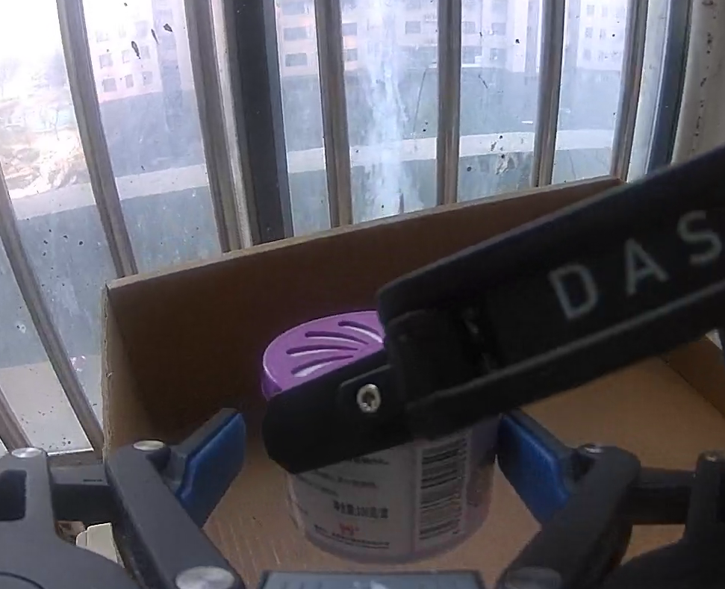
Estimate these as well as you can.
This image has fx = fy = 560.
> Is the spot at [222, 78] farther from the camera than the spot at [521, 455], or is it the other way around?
the spot at [222, 78]
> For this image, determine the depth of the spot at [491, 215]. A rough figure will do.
around 46 cm
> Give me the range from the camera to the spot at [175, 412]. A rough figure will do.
around 38 cm
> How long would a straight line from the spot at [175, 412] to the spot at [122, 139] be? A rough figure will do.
around 39 cm
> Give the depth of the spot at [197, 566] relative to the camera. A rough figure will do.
around 7 cm
